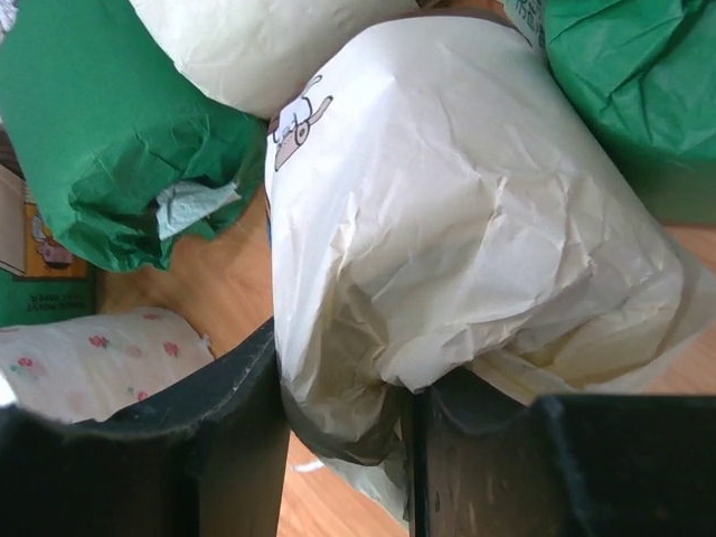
1. Could you check if the cream roll near x=458, y=224 is closer to the camera than 4 cm?
no
2. Can you tell if the green roll near x=121, y=134 is more than 50 cm away from the camera?
no
3. Determine whether the spot at pixel x=592, y=241 or the spot at pixel x=5, y=316 is closer to the camera.
I'd say the spot at pixel x=592, y=241.
4. How far does the camera sit from the spot at pixel x=199, y=197? I need it in centimeters.
Roughly 23.0 cm.
5. Tell me the distance from the camera to the spot at pixel x=526, y=376. I need it in centimeters.
It's about 10.6 cm away.
6. How far apart, point to point, are the green roll near x=121, y=134 and the spot at pixel x=5, y=316? I need it in centimeters.
About 14.8 cm.
7. So how far away from us is the spot at pixel x=307, y=167 in this picture? I need it in centimeters.
Close to 11.7 cm.
8. How far off is the spot at pixel x=258, y=346 from whoever took this picture? I need it in centimeters.
Roughly 11.3 cm from the viewpoint.
